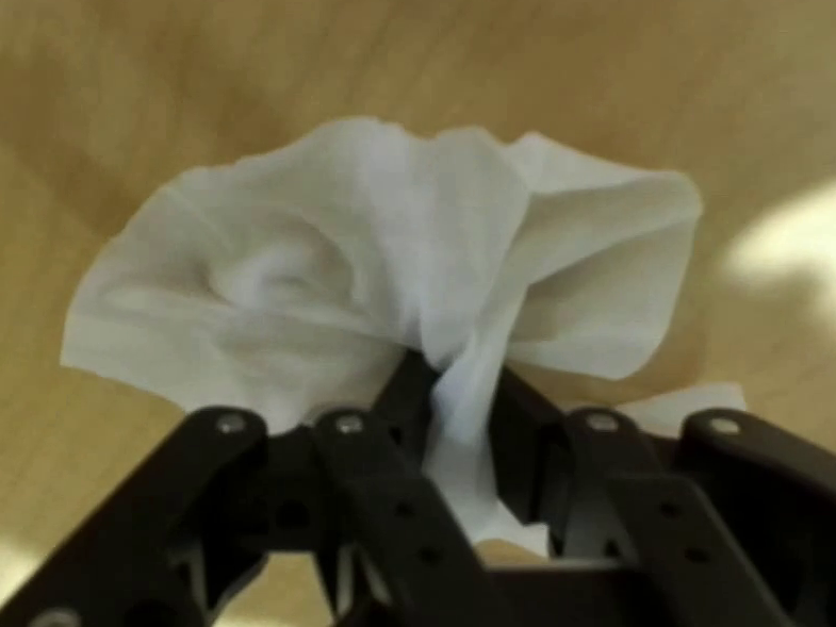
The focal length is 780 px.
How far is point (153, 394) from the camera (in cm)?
17.8
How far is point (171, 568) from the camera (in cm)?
9.3
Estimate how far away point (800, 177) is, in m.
0.14
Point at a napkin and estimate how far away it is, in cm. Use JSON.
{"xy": [302, 263], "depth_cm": 15.0}
